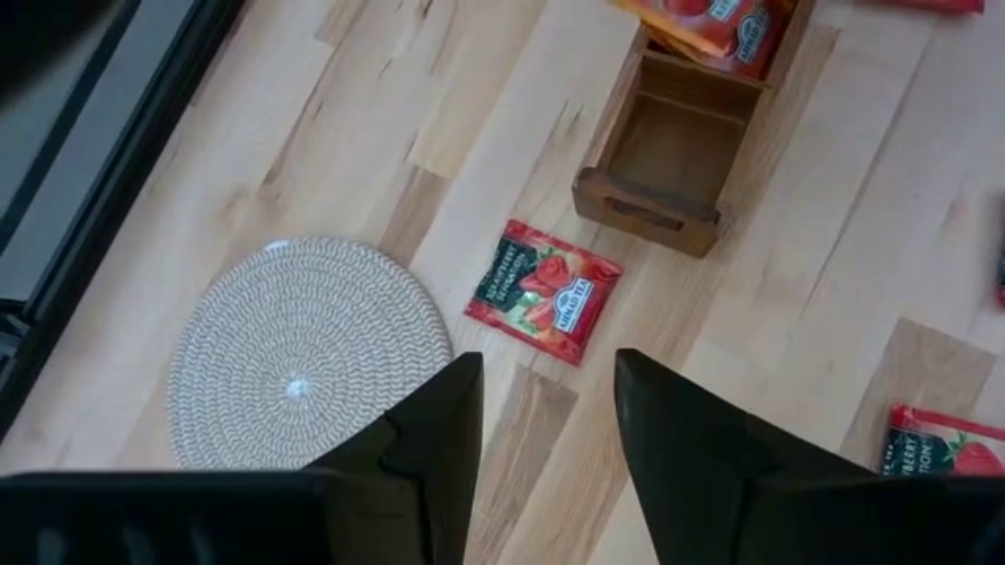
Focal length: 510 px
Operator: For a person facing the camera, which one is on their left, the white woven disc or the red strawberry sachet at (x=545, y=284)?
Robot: the red strawberry sachet
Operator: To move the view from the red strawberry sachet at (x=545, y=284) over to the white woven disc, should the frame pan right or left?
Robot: left
